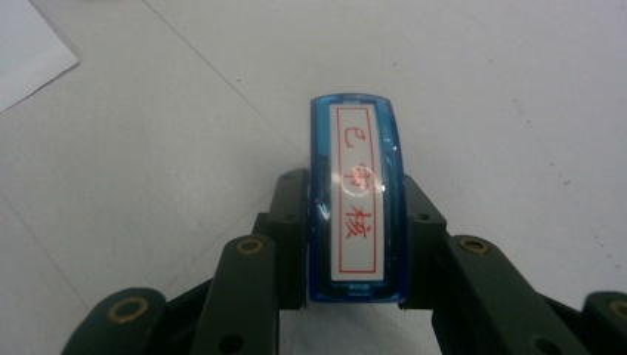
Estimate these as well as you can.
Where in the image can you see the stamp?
column 358, row 200
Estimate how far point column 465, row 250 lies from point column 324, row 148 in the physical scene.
~4.0 cm
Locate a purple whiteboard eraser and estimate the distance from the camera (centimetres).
not in the image
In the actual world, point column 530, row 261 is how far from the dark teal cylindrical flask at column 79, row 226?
not in view
